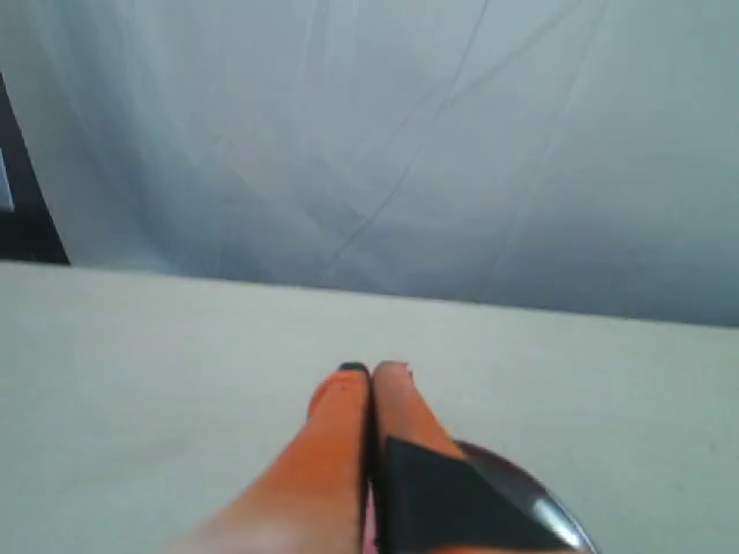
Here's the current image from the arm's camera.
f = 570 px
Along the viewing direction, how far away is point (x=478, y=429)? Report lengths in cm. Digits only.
58.5

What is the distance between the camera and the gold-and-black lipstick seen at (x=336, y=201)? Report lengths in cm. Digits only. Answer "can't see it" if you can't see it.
can't see it

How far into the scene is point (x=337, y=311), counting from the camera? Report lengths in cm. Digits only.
67.3

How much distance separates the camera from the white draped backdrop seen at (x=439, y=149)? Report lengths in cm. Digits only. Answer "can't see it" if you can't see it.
73.9

